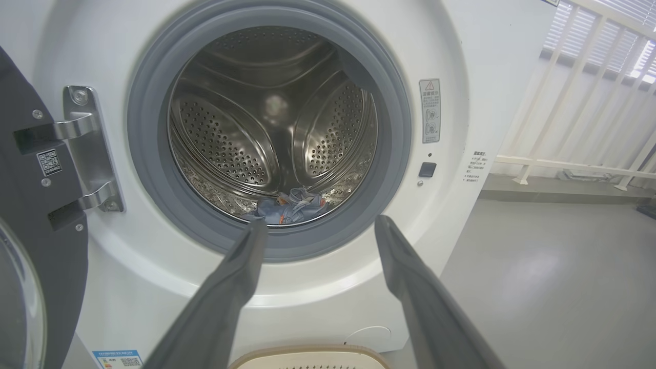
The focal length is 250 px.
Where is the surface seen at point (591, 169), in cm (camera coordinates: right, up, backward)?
(177.9, 19.6, -160.5)

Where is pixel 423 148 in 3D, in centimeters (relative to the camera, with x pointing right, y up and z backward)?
(13.0, 6.8, -34.2)

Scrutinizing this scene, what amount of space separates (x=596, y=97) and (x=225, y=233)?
2039 mm

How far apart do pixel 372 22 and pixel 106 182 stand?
1.099 ft

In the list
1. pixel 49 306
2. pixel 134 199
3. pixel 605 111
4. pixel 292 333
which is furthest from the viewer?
pixel 605 111

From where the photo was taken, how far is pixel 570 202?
4.996 feet

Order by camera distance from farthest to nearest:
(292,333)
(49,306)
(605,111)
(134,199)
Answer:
1. (605,111)
2. (292,333)
3. (134,199)
4. (49,306)

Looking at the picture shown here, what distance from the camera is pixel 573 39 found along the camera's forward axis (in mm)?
1153

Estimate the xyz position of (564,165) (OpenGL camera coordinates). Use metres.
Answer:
(1.524, 0.216, -1.554)

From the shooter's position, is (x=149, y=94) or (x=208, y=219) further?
(x=208, y=219)

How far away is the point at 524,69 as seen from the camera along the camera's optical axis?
29.6 centimetres

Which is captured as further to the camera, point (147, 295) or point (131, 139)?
point (147, 295)

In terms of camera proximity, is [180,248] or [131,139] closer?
[131,139]

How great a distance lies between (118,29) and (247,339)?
46.3 cm

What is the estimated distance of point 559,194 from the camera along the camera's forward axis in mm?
1473

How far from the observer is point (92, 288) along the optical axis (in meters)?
0.324

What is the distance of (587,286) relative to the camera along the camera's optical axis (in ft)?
2.869

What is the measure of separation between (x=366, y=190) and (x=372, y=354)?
0.970 feet

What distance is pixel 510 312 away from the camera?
0.736 metres

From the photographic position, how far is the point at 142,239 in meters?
0.324

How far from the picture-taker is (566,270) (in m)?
0.942

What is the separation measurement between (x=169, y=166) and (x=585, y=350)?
1063 mm

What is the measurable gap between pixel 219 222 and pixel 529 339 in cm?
84.1
